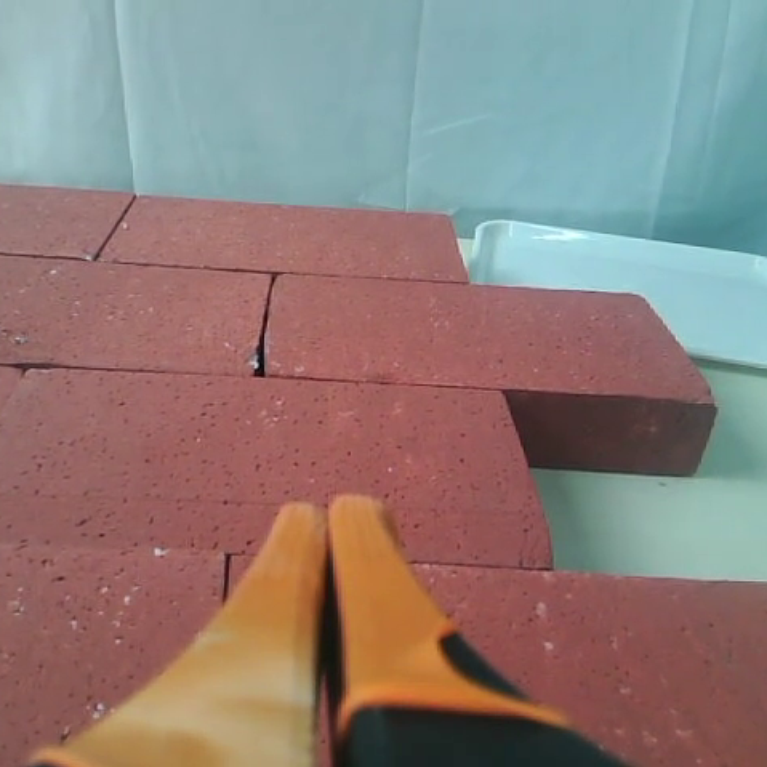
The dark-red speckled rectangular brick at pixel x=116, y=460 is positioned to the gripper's left.
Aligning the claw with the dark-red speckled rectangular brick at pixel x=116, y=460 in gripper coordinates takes 3.5 in left and 3.5 in down.
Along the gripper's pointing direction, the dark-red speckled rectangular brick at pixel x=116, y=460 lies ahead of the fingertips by 7.8 in.
